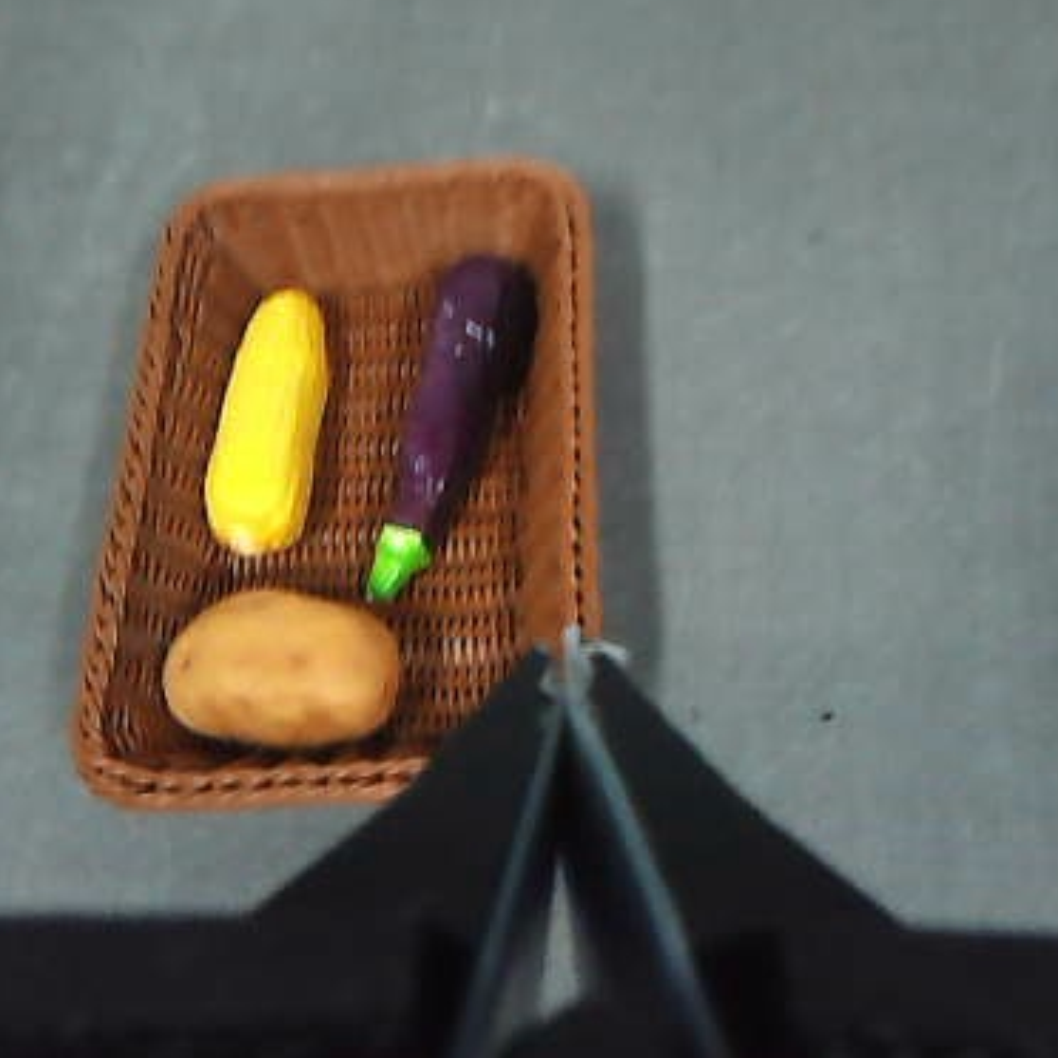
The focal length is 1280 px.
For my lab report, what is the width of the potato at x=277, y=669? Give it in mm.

It's about 57 mm across.

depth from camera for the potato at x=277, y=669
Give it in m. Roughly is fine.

Looks like 0.47 m.

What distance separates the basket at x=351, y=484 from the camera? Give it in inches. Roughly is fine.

Depth: 22 in.

